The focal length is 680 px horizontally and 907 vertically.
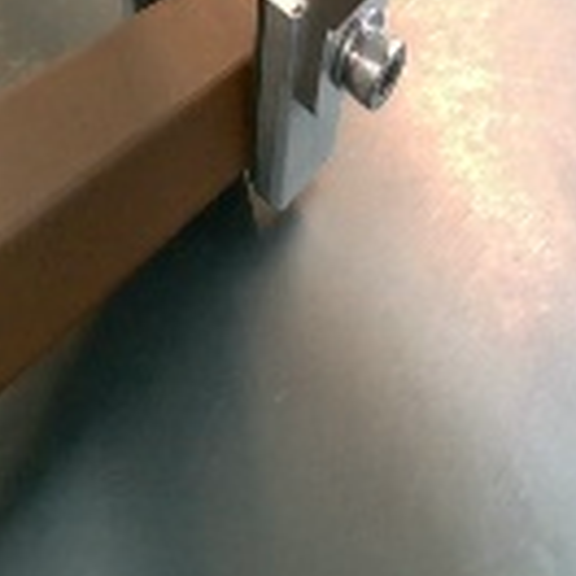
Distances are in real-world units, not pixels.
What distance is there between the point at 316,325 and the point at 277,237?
0.017 metres

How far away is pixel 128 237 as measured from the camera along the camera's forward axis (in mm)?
122

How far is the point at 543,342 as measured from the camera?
0.477 ft

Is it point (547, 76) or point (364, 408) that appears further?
point (547, 76)

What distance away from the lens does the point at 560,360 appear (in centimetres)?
14.4

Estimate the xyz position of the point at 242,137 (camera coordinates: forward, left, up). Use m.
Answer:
(0.142, 0.010, 0.024)

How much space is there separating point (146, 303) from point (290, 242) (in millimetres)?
32

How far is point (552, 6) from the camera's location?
0.189 m

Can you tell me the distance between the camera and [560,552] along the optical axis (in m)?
0.128

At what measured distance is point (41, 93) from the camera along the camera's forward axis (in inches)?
4.46

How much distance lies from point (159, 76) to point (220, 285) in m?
0.035

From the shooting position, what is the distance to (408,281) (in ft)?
0.481

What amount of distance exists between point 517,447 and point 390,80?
56mm

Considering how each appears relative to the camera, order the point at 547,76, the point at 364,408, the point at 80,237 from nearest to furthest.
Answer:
1. the point at 80,237
2. the point at 364,408
3. the point at 547,76

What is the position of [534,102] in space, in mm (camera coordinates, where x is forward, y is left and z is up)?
(173, -59, 34)

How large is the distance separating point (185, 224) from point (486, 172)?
0.228 ft

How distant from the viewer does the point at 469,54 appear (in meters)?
0.177

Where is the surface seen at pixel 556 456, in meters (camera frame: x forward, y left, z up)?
(0.136, -0.049, -0.023)

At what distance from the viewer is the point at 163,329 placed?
13.4 centimetres

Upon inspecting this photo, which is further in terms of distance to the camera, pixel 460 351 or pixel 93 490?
pixel 460 351

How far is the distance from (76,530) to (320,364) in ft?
0.169

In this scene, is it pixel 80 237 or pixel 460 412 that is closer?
pixel 80 237

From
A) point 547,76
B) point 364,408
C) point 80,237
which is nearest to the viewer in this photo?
point 80,237
